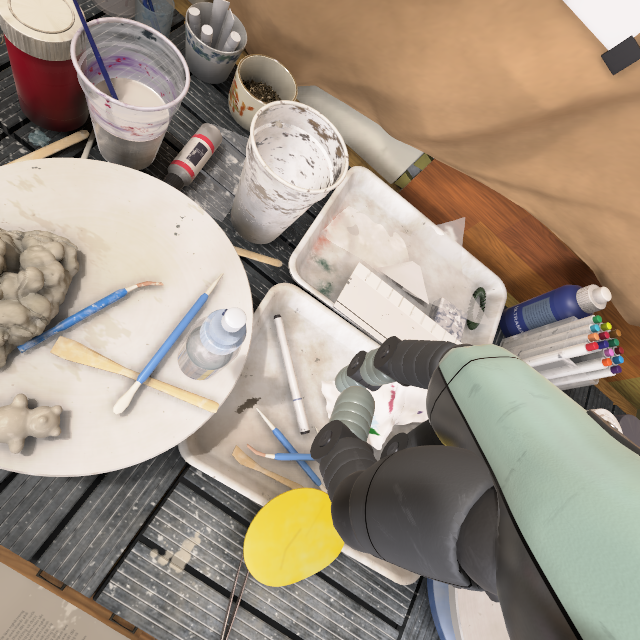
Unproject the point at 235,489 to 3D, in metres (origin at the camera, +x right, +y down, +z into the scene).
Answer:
(-0.083, 0.166, 0.432)

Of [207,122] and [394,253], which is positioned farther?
[394,253]

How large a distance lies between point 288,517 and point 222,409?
0.422ft

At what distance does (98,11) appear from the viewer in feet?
1.812

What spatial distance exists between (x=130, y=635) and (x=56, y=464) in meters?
0.190

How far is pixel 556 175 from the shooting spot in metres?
0.554

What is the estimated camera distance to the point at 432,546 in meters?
0.091

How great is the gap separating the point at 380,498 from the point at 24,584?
0.425 m

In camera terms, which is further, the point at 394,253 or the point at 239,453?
the point at 394,253

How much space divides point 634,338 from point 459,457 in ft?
2.481

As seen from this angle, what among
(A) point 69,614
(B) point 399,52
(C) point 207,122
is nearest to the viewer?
(A) point 69,614

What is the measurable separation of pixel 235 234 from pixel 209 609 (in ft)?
1.306

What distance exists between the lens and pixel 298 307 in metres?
0.538

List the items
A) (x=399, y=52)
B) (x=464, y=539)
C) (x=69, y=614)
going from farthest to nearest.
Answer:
(x=399, y=52) > (x=69, y=614) > (x=464, y=539)

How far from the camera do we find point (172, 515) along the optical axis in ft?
1.392

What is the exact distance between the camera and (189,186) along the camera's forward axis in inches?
21.07

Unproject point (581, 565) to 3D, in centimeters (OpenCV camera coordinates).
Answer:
(3.9, 3.6, 6.5)

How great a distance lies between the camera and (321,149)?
0.478 meters

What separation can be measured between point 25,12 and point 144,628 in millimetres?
546

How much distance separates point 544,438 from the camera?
3.44 inches

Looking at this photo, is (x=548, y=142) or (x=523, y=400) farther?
(x=548, y=142)

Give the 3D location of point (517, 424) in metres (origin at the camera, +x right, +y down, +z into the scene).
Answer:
(0.042, 0.022, 0.094)

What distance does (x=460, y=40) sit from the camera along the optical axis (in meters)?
0.484
